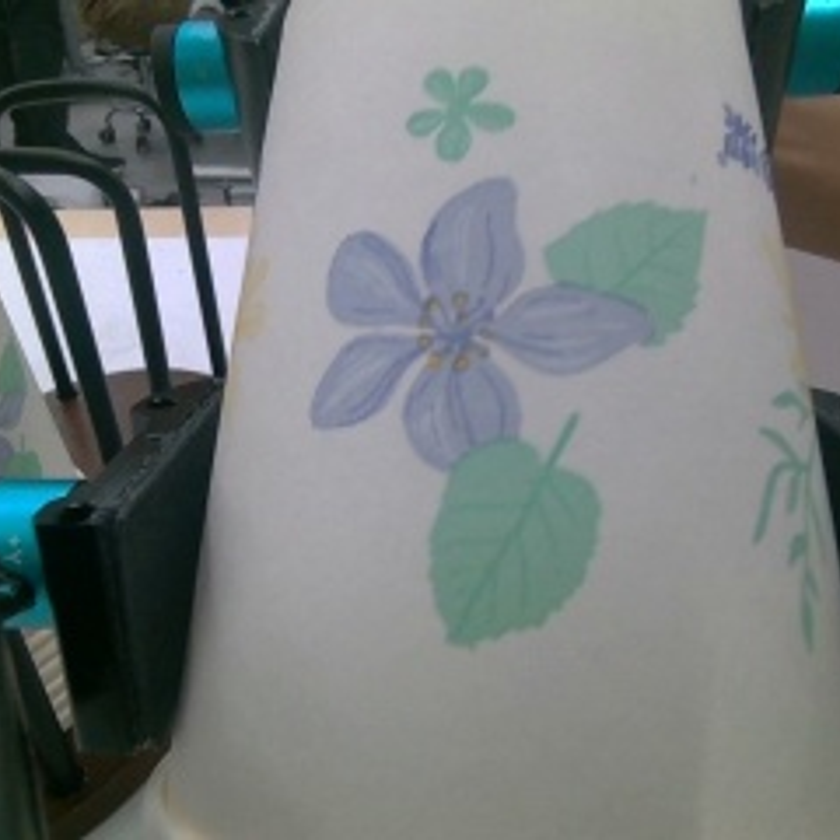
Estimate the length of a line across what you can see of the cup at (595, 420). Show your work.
True size ≈ 5.7 cm
Edge pixels: (222, 420), (813, 420)
Size in the image = 813 - 222 = 591 px
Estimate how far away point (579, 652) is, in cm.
6.0
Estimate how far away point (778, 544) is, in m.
0.07
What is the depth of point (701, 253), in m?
0.07
